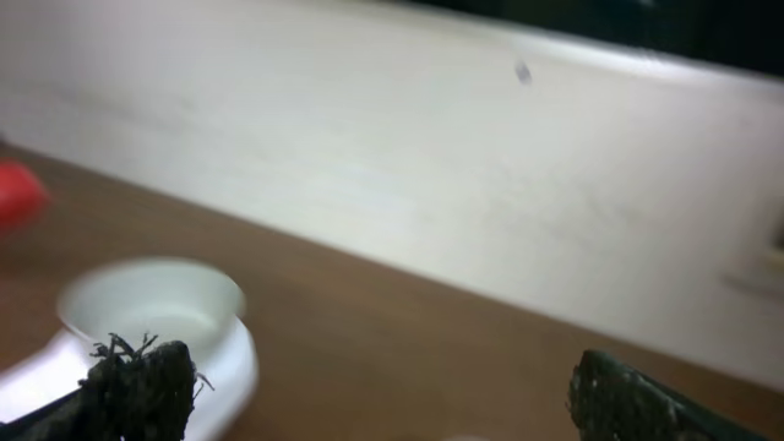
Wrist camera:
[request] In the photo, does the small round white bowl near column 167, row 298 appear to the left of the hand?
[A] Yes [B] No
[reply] [A] Yes
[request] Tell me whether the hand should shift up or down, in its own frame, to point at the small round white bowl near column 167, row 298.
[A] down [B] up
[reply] [A] down
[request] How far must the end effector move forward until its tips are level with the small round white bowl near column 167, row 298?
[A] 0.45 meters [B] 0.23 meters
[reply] [B] 0.23 meters
